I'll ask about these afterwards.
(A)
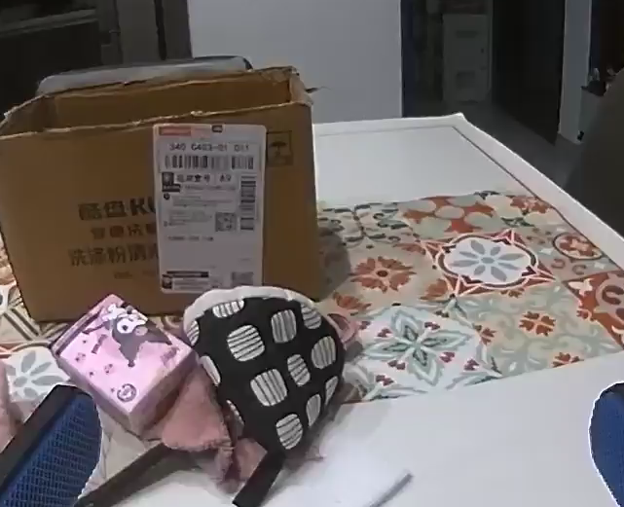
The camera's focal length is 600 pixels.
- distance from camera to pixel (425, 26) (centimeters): 357.7
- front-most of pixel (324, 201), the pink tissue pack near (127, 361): pink tissue pack near (127, 361)
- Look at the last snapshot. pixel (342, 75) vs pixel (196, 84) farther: pixel (342, 75)
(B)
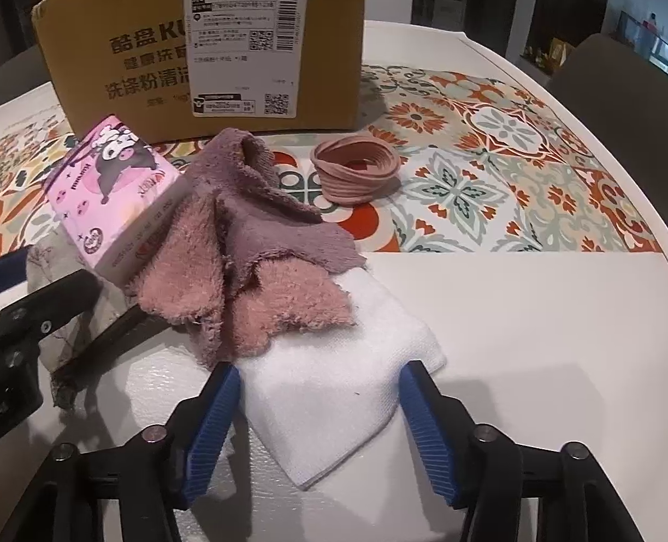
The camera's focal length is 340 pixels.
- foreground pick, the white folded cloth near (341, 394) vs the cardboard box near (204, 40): white folded cloth
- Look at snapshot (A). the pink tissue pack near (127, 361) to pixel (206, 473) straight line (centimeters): 7.2
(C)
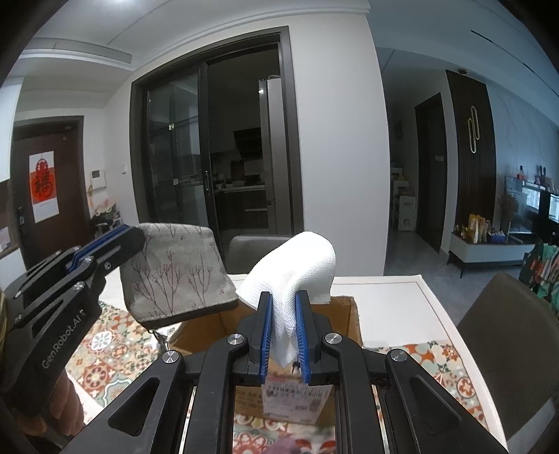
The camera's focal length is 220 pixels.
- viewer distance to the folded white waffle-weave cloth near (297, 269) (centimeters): 12.7
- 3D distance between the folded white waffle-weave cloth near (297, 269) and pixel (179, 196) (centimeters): 183.8
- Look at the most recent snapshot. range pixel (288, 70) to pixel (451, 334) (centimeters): 158.2
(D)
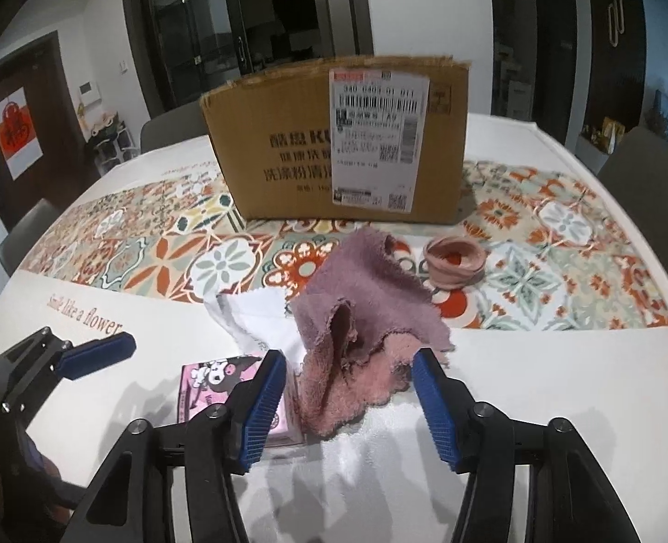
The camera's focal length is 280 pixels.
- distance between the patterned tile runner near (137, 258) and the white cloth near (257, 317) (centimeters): 22.3
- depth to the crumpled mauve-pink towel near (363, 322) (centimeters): 16.8
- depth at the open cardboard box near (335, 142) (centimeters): 21.5
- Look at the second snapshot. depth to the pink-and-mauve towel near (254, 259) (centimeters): 12.9
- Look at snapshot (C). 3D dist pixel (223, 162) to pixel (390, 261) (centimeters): 314.6
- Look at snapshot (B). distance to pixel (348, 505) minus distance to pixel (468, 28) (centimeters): -237.3
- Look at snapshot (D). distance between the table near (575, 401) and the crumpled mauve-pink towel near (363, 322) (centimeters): 15.4
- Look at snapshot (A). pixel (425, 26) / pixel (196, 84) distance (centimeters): 344.5
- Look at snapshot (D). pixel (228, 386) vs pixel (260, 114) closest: pixel (228, 386)
